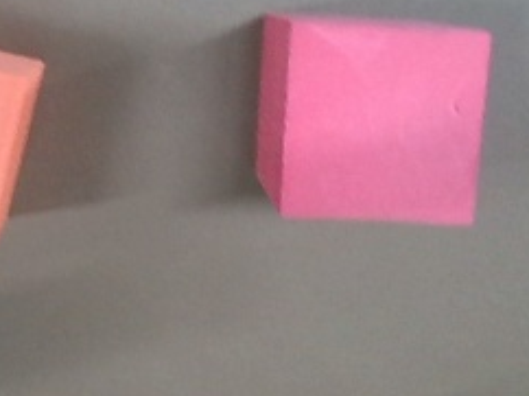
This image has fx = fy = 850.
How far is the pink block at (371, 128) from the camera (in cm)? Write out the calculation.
Real size: about 5.9 cm
Edges: (366, 219), (378, 21)
Size in the image = sqrt((378 - 366)^2 + (219 - 21)^2) = 198 px
Distance from the camera = focal length * real size / size in the image = 850 * 5.9 / 198 = 25.3 cm
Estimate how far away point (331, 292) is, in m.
0.319
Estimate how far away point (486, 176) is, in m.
0.313
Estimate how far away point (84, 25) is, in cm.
30.2
